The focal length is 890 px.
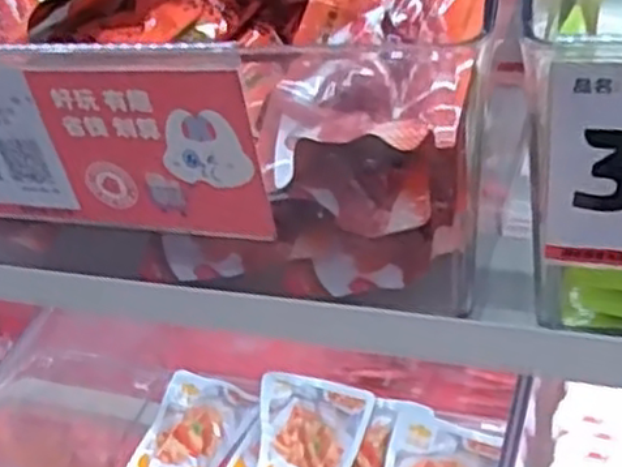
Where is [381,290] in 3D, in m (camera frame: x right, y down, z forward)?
(0.022, 0.019, 0.293)

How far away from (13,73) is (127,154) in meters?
0.042

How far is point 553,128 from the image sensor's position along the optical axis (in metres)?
0.226

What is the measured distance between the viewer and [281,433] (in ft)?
1.728

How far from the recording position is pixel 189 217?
279 millimetres

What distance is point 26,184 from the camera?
0.295 m

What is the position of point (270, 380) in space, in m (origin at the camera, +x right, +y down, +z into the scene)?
(-0.026, 0.093, 0.559)

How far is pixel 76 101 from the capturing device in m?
0.264

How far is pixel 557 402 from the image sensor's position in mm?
438

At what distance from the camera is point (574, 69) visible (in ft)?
0.705

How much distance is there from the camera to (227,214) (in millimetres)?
274

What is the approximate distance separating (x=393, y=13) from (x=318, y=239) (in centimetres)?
7.5

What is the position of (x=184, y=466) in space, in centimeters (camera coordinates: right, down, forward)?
(-7.7, 14.2, 52.8)

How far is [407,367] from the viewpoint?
1.003 meters

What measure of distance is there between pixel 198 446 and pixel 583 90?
0.384m

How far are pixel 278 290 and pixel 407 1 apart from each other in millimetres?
101

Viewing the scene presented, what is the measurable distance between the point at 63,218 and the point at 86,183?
0.084 feet

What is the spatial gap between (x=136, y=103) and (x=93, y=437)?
0.373m
